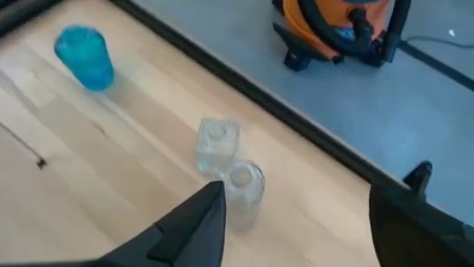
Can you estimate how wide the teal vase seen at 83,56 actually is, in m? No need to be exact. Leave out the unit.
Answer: 0.07
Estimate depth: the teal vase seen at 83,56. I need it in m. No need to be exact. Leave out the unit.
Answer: 0.48
